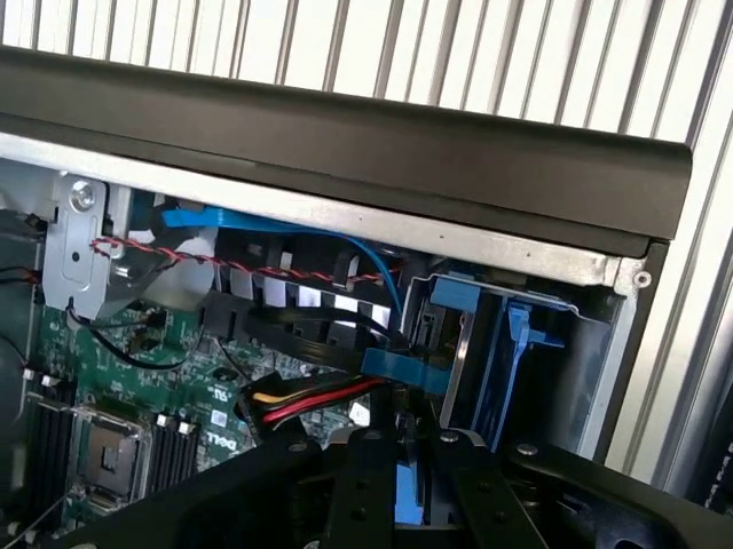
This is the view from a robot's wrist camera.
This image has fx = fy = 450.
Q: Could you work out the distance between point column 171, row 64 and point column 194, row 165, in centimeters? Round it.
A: My estimate is 25 cm.
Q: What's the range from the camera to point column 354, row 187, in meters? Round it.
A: The camera is 0.16 m from point column 354, row 187.
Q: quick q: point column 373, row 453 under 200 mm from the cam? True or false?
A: true
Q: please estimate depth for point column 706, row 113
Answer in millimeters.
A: Its depth is about 275 mm.
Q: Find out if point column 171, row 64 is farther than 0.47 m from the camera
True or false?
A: false
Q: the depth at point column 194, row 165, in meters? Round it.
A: About 0.17 m.
